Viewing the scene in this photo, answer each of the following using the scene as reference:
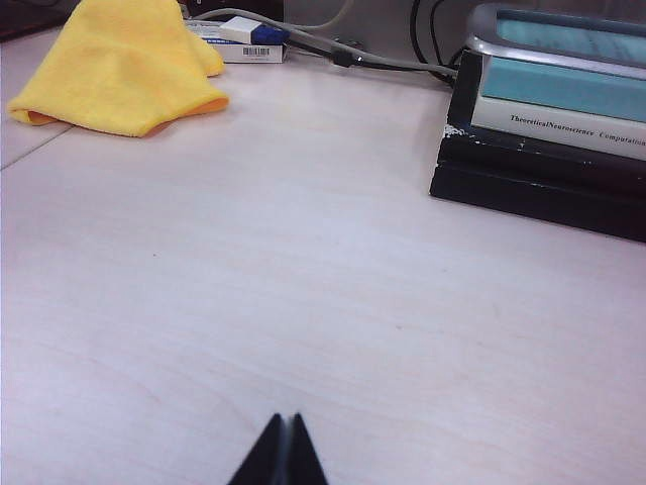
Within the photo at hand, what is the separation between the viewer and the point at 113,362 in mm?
231

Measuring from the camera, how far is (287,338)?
250mm

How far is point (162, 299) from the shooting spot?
0.871 feet

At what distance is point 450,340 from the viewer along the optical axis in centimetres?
25.7

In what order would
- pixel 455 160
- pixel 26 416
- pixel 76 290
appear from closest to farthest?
1. pixel 26 416
2. pixel 76 290
3. pixel 455 160

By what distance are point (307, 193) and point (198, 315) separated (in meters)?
0.140

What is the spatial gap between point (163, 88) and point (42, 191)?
0.146 meters

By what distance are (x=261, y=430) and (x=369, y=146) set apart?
287 mm

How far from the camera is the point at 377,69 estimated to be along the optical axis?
58.1 cm

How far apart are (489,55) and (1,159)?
0.386 meters

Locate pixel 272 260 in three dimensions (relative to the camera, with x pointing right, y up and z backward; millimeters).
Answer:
(-37, -12, -297)

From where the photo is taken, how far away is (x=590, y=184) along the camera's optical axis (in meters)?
0.336

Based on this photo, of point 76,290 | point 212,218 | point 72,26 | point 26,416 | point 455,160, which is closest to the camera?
point 26,416

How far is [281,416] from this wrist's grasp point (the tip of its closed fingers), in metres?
0.128

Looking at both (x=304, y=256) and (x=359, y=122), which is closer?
(x=304, y=256)

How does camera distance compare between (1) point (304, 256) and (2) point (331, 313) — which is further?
(1) point (304, 256)

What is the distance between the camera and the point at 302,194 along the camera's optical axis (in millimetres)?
357

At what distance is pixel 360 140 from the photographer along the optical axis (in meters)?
0.432

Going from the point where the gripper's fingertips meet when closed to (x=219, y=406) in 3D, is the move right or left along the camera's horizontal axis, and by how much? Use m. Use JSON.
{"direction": "left", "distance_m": 0.043}

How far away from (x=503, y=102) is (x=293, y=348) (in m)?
0.240

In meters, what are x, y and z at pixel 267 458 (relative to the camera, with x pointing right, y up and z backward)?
(-0.011, -0.039, -0.082)

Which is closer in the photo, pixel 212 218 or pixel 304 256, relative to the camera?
pixel 304 256

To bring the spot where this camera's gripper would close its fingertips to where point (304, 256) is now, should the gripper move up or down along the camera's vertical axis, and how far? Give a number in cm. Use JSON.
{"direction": "up", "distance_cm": 2.7}

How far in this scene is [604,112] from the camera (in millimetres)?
332

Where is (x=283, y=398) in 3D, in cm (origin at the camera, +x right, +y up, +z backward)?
(-2.2, -7.6, -22.2)

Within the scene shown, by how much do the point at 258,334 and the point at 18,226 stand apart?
18.6 centimetres

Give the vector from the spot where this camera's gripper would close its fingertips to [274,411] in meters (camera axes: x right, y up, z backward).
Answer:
(-0.017, -0.043, -0.121)
